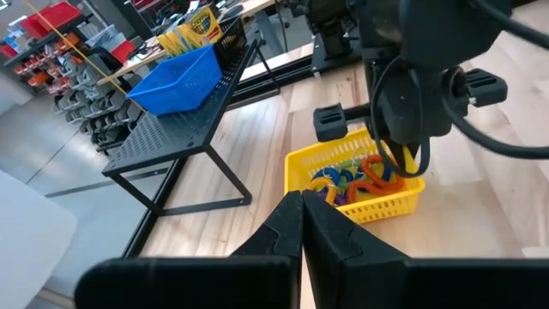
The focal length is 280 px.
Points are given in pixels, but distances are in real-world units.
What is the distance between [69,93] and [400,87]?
3.26 meters

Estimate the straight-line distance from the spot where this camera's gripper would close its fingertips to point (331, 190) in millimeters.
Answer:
271

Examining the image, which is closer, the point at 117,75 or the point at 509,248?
the point at 509,248

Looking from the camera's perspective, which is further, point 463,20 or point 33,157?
point 33,157

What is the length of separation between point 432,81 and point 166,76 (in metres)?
0.47

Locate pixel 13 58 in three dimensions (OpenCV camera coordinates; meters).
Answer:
(-2.420, -0.904, 2.530)

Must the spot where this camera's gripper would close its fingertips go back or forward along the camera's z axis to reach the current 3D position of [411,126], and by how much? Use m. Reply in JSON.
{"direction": "forward", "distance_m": 0.112}

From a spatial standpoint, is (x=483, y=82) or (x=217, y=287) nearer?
(x=217, y=287)

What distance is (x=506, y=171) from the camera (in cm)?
30.0

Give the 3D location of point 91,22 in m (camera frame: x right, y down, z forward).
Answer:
(-1.673, -1.213, 2.478)

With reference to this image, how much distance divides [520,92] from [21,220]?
1.915 ft

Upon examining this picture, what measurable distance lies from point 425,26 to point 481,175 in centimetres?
22.7

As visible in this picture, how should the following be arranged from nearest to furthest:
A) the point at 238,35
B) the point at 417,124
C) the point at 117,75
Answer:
1. the point at 417,124
2. the point at 238,35
3. the point at 117,75

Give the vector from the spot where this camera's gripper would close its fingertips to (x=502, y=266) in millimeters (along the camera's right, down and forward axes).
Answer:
(19, -5, -75)

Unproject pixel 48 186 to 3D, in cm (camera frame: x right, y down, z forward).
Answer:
(-270.3, 34.7, 325.1)

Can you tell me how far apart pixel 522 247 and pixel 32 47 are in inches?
130.03

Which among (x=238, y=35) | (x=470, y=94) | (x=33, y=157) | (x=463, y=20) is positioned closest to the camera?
(x=463, y=20)

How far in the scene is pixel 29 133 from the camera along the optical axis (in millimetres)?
3978

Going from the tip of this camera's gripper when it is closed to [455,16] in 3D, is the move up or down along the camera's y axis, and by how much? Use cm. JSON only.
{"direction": "up", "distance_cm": 10.1}

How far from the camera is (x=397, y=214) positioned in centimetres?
32.0

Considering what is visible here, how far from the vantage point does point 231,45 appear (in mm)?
518

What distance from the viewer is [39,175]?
142.86 inches

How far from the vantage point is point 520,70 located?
0.39m

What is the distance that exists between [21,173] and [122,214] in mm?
3125

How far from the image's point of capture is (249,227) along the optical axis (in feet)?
1.36

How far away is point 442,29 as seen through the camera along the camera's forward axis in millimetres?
164

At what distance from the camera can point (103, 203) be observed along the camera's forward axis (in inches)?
96.13
